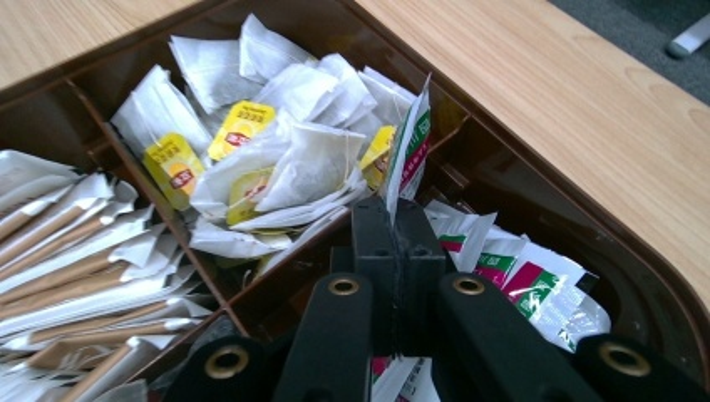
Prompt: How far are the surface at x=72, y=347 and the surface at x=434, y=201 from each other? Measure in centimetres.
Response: 16.0 centimetres

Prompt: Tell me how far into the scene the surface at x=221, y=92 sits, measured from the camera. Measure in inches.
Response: 6.8 inches

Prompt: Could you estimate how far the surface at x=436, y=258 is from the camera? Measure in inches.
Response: 3.1 inches

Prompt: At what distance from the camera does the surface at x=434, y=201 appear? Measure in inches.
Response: 7.5 inches

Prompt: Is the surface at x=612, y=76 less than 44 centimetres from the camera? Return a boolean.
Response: true

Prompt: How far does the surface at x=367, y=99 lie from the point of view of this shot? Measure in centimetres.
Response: 16.8 centimetres

